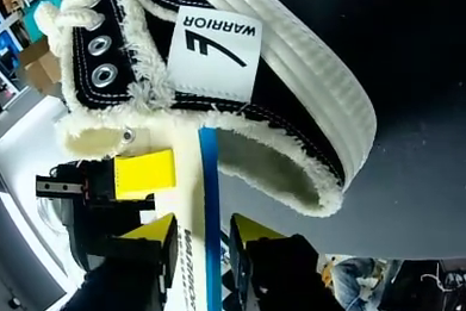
the white label located at (215, 48), width
A) 0.054 metres B) 0.034 metres
Answer:
B)
Which is the more faraway one, the white label located at (215, 48) or the shoebox located at (41, 64)?
A) the white label B) the shoebox
Answer:
B)
How far back from the lens is the shoe?
A) 0.103 metres B) 0.057 metres
Answer:
A)
